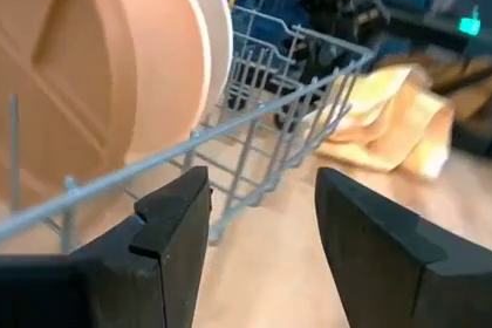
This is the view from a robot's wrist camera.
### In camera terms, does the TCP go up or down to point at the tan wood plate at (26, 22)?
Up.

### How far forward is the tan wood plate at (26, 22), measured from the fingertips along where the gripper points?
5.6 inches.

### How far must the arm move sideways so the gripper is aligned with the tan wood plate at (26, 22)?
Left by 5.1 inches.

